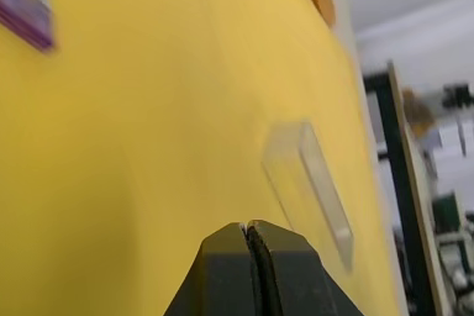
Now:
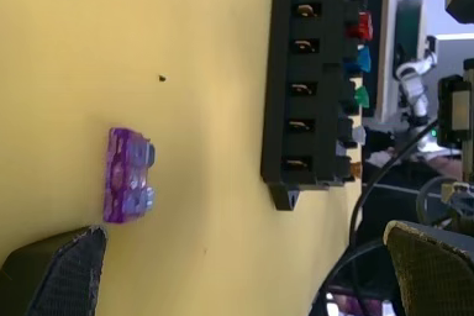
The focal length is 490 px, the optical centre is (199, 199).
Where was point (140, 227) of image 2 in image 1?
out of view
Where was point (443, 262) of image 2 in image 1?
on the gripper
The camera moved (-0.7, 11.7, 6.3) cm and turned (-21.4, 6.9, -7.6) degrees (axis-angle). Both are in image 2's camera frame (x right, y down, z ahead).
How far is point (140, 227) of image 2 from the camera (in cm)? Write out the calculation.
Same point in image 1: out of view, so can't triangulate
Depth ≈ 11.2 cm
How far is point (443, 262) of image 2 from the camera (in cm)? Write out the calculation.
Same point in image 1: it moves with the camera, so can't triangulate
Depth ≈ 7.9 cm
